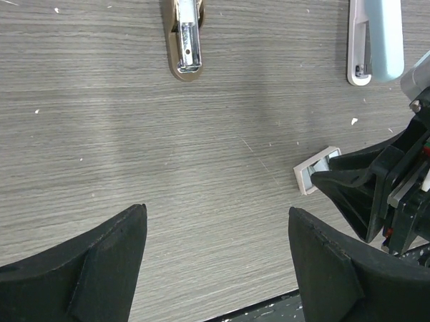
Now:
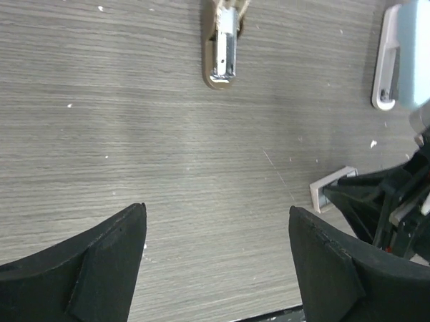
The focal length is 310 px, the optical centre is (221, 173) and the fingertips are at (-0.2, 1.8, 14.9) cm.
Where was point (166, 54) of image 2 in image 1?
[130, 50]
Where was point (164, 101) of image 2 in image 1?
[133, 98]
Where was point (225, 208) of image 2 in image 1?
[209, 199]
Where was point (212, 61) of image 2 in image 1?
[177, 53]
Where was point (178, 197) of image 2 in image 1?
[159, 192]
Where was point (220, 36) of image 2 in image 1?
[182, 26]
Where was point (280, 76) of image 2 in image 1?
[250, 62]
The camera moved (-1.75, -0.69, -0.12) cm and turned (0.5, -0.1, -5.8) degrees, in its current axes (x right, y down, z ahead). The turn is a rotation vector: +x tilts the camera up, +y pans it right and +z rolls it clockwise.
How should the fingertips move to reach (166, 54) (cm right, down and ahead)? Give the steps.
In image 1: (130, 50)
Lens distortion: small
Corrected for the turn = (130, 50) rotated by (-0.5, 0.1, 5.8) degrees = (144, 45)
Disparity in x = 144 - 166 = -22 px
Pixels from centre = 144 - 221 = -77 px
Depth = (focal length * move right - pixels from centre * move ahead) / disparity = (310 * (-1.75) - (-77) * (-0.12)) / (-22) = (-542.5 - 9.24) / (-22) = -551.74 / (-22) = 25.1 cm
Right of the camera = (x - centre x) * depth / focal length = (166 - 221) * 25.1 / 310 = -4.5 cm
Down from the camera = (y - centre y) * depth / focal length = (54 - 173) * 25.1 / 310 = -9.6 cm
From the fingertips = (right, down, depth) - fingertips = (-4.5, -9.6, 25.1) - (-0.2, 1.8, 14.9) = (-4.3, -11.4, 10.2) cm
Would the fingertips close on that exact spot? no
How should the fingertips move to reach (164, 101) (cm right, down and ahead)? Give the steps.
In image 1: (133, 98)
Lens distortion: small
Corrected for the turn = (133, 98) rotated by (-0.5, 0.1, 5.8) degrees = (142, 92)
Disparity in x = 142 - 164 = -22 px
Pixels from centre = 142 - 221 = -79 px
Depth = (focal length * move right - pixels from centre * move ahead) / disparity = (310 * (-1.75) - (-79) * (-0.12)) / (-22) = (-542.5 - 9.48) / (-22) = -551.98 / (-22) = 25.1 cm
Right of the camera = (x - centre x) * depth / focal length = (164 - 221) * 25.1 / 310 = -4.6 cm
Down from the camera = (y - centre y) * depth / focal length = (101 - 173) * 25.1 / 310 = -5.8 cm
From the fingertips = (right, down, depth) - fingertips = (-4.6, -5.8, 25.1) - (-0.2, 1.8, 14.9) = (-4.4, -7.6, 10.2) cm
Would the fingertips close on that exact spot? no
